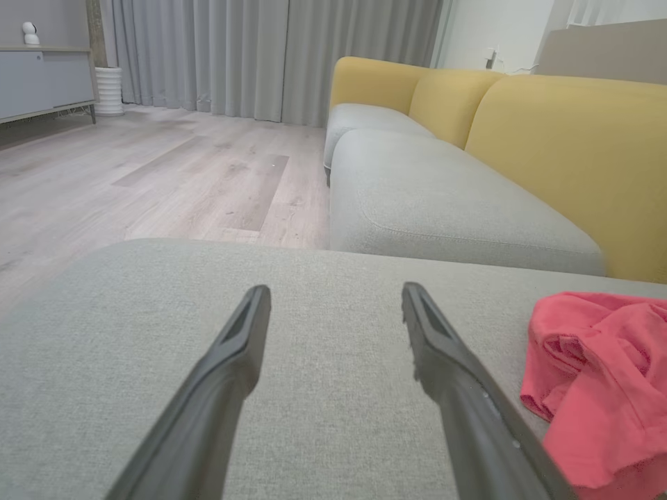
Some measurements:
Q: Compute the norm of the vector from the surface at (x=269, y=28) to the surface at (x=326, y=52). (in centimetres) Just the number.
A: 57.7
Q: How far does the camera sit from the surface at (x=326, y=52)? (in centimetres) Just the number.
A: 339.4
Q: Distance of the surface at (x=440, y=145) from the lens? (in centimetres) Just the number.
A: 143.5
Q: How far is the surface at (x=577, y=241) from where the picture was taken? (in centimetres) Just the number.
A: 72.3
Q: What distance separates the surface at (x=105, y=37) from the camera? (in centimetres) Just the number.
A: 301.7
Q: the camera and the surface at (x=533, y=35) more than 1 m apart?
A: yes
